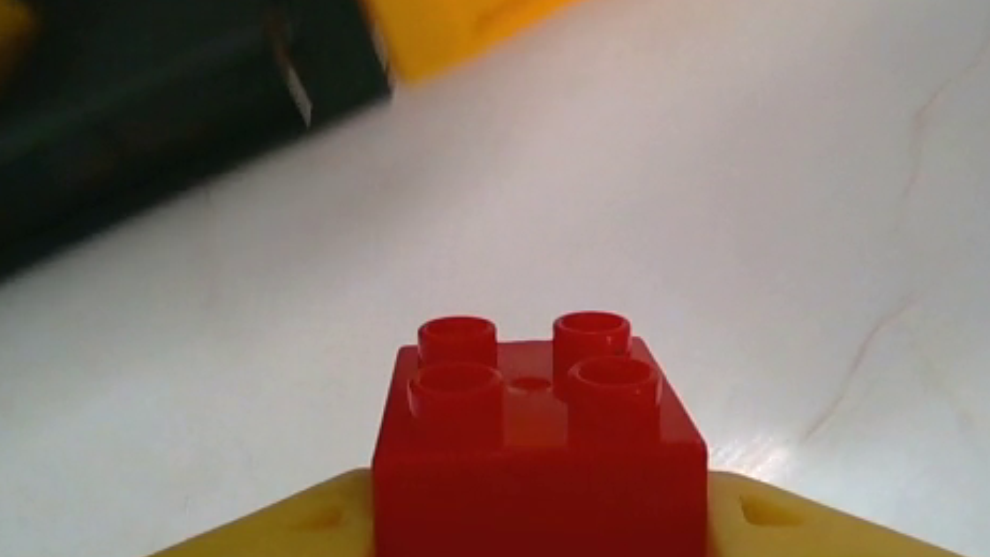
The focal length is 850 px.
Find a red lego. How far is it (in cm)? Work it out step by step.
Location: (541, 465)
Endpoints: (376, 517), (706, 517)
Apparent size = 706 - 376 = 330 px
True size ≈ 3.1 cm
Distance from the camera = focal length · true size / apparent size = 850 · 3.1 / 330 = 8.0 cm
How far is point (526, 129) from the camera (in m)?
0.186
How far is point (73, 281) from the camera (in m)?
0.168
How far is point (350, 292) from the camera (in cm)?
17.9
